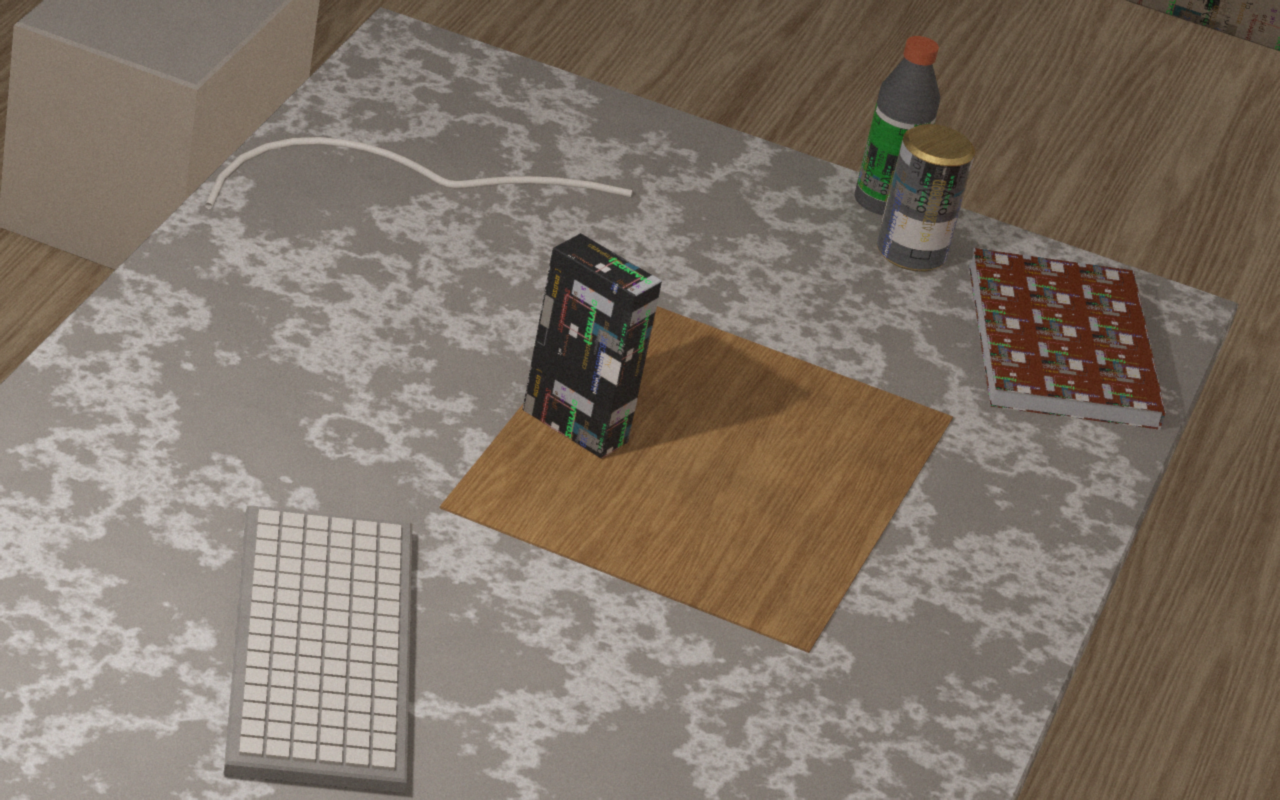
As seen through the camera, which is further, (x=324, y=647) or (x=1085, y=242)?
(x=1085, y=242)

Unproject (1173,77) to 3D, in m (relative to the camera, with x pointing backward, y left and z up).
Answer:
(-5.169, -0.782, 0.473)

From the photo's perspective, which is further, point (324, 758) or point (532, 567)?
point (532, 567)

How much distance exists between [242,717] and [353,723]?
8.0 centimetres

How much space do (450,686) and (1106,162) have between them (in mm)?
2496

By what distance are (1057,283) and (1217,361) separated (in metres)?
1.418

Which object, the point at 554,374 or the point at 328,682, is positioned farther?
the point at 554,374

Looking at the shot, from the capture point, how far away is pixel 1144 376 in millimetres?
3098

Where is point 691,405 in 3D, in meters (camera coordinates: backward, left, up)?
(-2.975, -0.043, -0.005)

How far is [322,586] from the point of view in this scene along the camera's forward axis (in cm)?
267.4

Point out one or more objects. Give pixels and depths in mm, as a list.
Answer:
- box (591,345): 2847 mm

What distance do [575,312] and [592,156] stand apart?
1.506ft

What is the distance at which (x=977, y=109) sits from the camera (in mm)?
4993

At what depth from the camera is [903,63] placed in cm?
321.3

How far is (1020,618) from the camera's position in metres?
2.818

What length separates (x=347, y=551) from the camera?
271.3cm

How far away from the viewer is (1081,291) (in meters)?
3.194

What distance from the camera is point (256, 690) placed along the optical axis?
2564 mm
